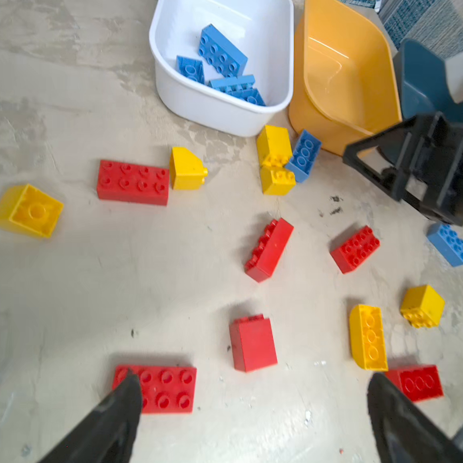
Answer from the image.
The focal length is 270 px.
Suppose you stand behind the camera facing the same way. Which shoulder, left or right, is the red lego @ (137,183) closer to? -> left
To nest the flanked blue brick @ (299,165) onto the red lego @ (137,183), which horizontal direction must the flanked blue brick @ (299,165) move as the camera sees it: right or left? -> left
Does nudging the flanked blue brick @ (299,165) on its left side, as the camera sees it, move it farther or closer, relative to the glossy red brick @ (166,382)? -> farther
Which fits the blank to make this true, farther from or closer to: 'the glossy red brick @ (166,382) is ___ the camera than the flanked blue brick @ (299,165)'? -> closer to
